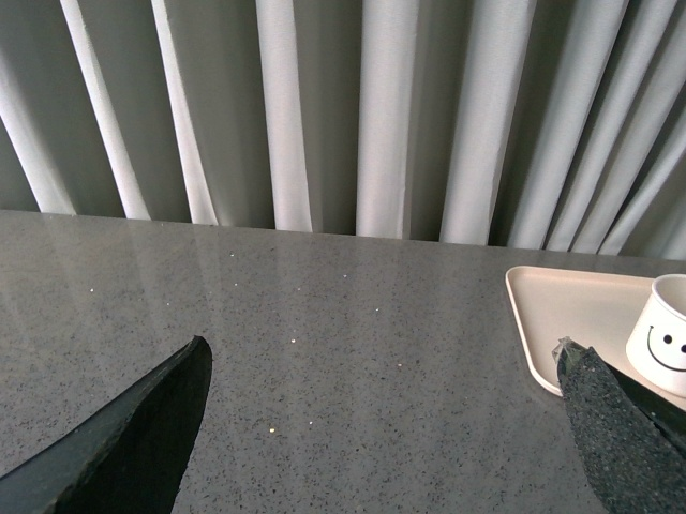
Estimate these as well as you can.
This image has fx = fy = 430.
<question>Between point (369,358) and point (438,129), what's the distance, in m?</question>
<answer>0.339 m</answer>
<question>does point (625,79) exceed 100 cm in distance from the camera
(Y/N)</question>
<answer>N</answer>
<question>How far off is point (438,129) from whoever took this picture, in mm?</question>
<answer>591 mm</answer>
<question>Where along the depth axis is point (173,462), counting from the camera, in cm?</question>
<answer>8.3 cm</answer>
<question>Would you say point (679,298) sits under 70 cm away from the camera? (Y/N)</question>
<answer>Y</answer>
